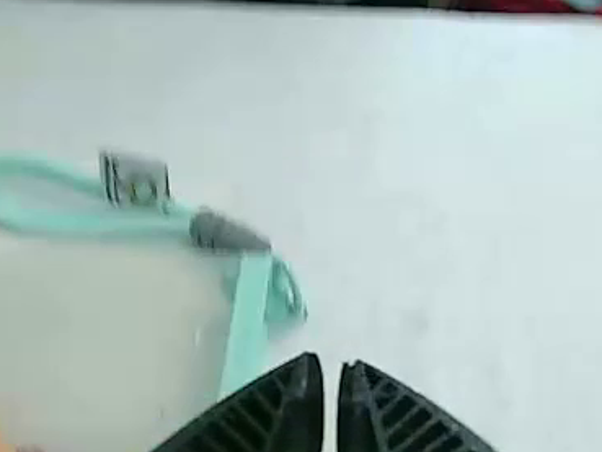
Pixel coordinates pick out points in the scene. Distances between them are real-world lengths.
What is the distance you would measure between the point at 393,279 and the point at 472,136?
0.112m

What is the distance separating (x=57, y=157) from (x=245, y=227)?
0.100 metres

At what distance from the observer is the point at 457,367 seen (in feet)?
0.865

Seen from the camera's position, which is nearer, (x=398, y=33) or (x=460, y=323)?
(x=460, y=323)

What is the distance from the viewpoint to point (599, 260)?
12.04 inches

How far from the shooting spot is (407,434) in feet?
0.365

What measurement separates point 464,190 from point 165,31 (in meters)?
0.203

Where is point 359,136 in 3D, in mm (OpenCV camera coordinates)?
(29, -45, 370)

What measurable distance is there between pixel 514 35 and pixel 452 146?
124mm

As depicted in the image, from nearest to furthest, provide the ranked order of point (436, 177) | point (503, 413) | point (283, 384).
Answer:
1. point (283, 384)
2. point (503, 413)
3. point (436, 177)

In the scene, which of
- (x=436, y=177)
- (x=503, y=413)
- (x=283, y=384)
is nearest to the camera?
(x=283, y=384)

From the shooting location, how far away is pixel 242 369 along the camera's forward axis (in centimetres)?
26.0

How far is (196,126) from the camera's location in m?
0.374

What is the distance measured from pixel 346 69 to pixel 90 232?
0.574ft

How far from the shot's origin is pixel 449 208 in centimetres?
33.0

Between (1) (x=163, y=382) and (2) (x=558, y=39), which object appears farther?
(2) (x=558, y=39)

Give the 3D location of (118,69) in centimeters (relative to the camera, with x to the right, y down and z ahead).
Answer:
(-9.5, -8.2, 41.0)

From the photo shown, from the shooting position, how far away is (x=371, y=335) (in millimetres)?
275

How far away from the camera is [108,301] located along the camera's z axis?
0.941 ft

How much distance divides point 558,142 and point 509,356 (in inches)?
5.75

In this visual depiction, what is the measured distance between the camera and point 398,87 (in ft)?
1.326

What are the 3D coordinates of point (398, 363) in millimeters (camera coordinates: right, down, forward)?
(36, 50, 265)

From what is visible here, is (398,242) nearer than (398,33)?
Yes
